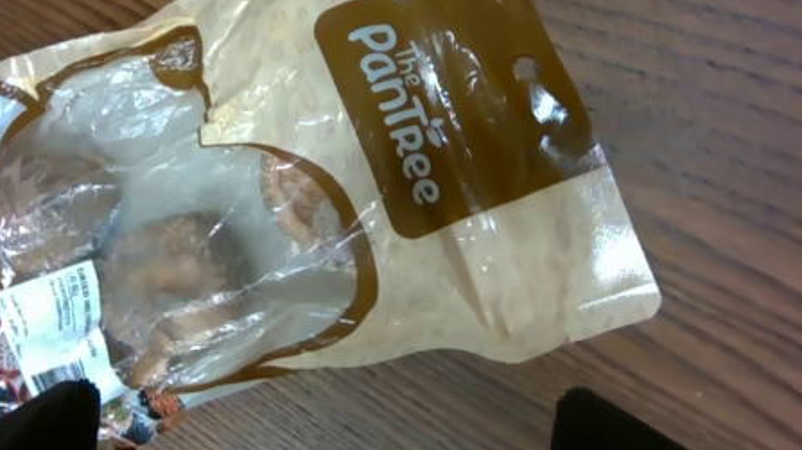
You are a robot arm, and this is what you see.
How far laterally do the gripper fingers have to travel to be aligned with the white printed label at 56,320?
Roughly 3.5 inches left for the white printed label at 56,320.

After a 2 inches push forward along its pointing axis, is the end effector still shy of the white printed label at 56,320? Write 1 for yes and 0 for no.
1

